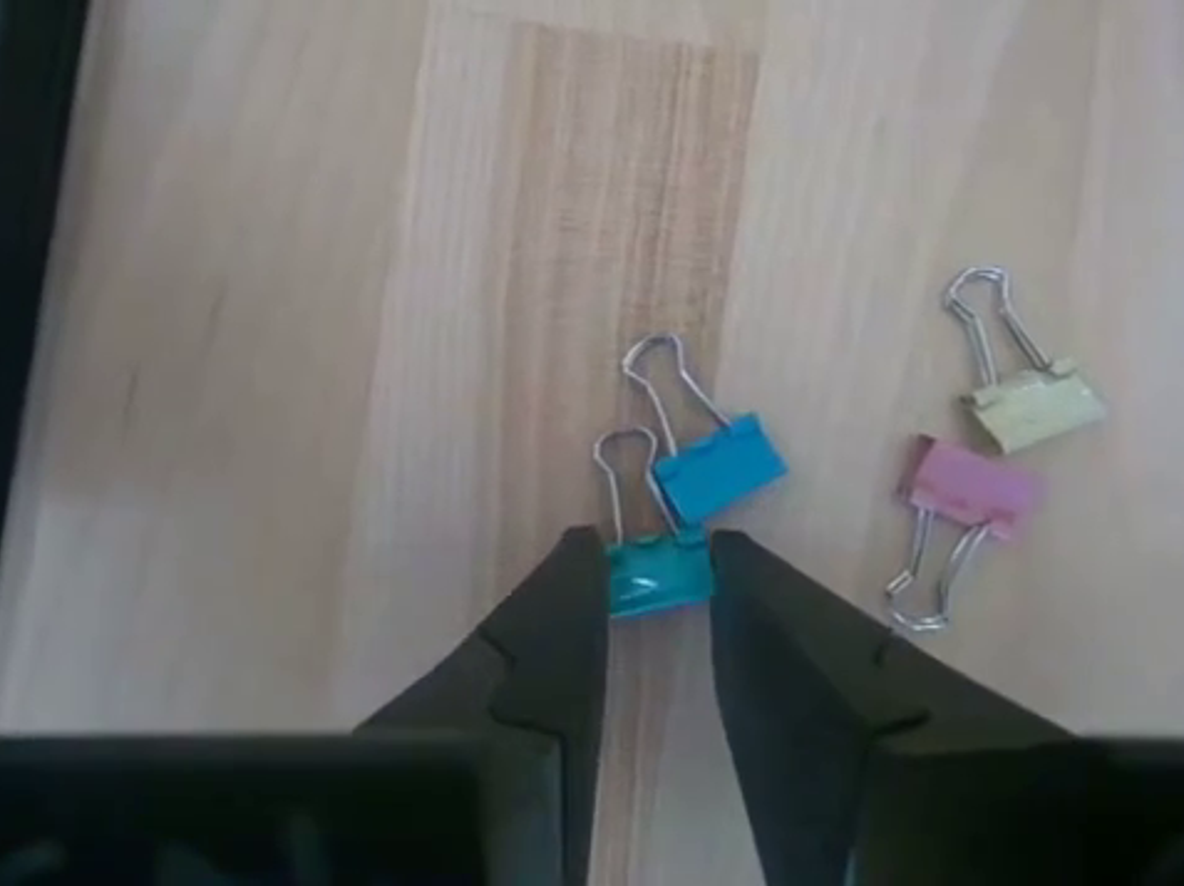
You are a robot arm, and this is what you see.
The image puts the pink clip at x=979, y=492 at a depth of 95mm.
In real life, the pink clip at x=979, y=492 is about 15mm long.
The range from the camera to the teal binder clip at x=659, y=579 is 90mm.
